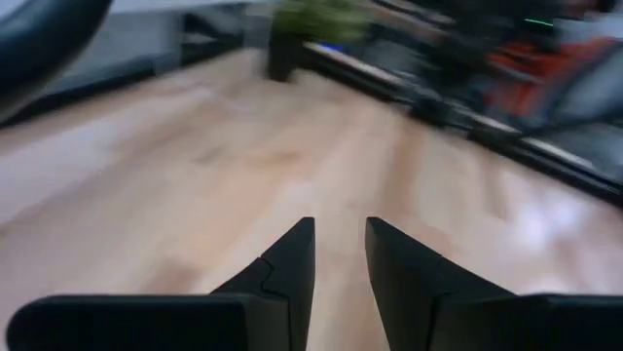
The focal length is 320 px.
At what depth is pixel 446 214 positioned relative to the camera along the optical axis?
370 mm

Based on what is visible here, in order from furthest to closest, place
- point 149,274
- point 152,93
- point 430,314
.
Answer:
point 152,93 > point 149,274 > point 430,314

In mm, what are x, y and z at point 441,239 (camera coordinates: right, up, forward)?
(134, -63, 331)

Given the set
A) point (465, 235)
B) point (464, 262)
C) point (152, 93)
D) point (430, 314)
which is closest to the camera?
point (430, 314)

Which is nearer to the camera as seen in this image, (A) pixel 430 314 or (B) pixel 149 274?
(A) pixel 430 314

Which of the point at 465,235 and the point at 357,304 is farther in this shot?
the point at 465,235

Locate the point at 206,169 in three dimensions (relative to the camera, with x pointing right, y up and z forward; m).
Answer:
(-0.104, 0.010, 0.306)

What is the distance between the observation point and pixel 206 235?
0.249 m

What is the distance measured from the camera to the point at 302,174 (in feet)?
1.135

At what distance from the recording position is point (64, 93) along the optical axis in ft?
1.024

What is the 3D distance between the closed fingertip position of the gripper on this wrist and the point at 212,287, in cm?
14.6

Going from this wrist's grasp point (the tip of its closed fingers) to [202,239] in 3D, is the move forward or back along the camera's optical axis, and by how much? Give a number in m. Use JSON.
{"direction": "forward", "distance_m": 0.135}

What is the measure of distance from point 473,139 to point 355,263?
16.20 inches

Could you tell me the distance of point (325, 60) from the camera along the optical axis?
61.2 cm

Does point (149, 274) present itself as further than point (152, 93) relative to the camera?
No

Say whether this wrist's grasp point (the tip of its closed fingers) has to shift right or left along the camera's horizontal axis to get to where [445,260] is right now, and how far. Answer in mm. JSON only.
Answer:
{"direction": "right", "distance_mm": 21}

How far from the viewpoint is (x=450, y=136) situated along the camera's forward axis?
1.836ft

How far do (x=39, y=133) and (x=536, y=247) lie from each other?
0.533 m

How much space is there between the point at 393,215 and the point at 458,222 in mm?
85

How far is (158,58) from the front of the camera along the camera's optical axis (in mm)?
422

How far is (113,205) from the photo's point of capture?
0.244 meters

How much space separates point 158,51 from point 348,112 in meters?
0.287

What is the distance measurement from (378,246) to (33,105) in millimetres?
358

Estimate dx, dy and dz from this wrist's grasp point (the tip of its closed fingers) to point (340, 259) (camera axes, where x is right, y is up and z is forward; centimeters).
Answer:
(1.3, -5.0, 16.0)

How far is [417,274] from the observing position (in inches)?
2.63

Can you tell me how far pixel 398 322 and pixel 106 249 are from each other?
21.5 centimetres

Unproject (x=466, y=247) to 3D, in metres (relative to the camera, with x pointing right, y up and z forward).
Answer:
(0.162, -0.072, 0.333)
